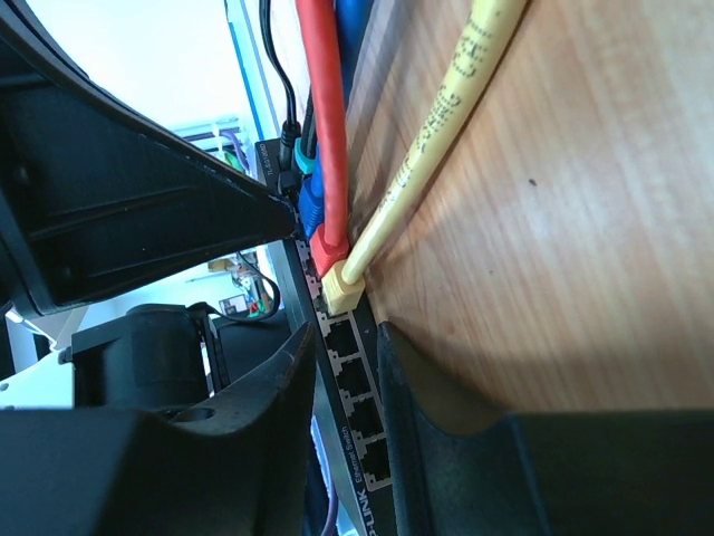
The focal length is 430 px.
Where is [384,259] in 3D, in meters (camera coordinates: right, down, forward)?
(0.010, -0.002, 0.132)

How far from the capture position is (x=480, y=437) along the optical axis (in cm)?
4.1

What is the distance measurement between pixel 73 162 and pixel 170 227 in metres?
0.03

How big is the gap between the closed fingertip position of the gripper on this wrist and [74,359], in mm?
210

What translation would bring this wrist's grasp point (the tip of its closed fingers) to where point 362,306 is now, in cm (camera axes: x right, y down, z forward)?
(0.5, -0.6, 0.6)

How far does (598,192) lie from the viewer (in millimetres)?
48

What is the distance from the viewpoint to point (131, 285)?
0.14 m

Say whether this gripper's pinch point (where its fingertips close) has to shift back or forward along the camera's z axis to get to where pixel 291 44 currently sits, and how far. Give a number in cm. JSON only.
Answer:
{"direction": "forward", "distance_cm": 4.0}

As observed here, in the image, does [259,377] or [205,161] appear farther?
[205,161]

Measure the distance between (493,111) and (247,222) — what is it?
105 mm

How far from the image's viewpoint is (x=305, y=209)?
144 millimetres

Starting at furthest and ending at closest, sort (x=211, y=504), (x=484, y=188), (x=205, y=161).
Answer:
(x=205, y=161)
(x=484, y=188)
(x=211, y=504)

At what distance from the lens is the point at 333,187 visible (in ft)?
0.34

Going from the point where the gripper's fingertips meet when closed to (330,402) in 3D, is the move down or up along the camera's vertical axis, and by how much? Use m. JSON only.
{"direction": "down", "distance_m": 0.025}

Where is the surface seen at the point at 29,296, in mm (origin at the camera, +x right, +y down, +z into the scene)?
(-92, 9, 121)

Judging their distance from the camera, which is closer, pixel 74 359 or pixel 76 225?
pixel 76 225

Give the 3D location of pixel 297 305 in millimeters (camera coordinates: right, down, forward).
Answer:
(-21, 15, 163)

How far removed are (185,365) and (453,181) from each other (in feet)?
0.77

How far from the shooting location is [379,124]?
0.11 m

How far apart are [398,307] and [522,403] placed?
0.06 m

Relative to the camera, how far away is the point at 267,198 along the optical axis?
151mm

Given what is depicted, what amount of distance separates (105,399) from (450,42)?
26.4 cm

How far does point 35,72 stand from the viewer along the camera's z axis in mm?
110

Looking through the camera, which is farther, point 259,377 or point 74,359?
point 74,359

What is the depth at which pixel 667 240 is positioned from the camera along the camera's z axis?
0.04 meters

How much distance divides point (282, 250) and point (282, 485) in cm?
10.7

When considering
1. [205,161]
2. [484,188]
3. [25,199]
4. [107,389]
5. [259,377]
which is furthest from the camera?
[107,389]
